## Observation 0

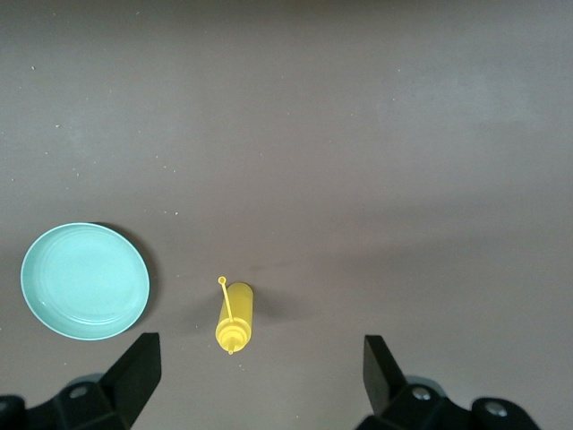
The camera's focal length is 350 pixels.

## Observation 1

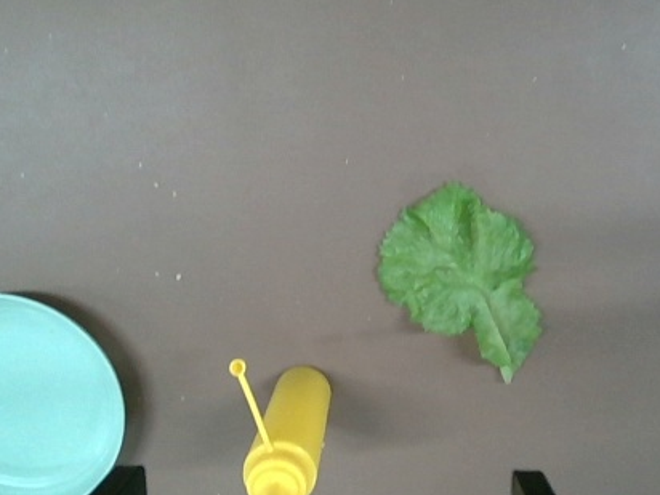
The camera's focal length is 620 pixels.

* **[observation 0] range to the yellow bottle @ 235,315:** 0.469 meters
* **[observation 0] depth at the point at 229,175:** 0.563 meters
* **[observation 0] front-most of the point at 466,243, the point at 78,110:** the point at 78,110
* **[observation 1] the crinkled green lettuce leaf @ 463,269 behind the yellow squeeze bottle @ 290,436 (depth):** 0.083 meters
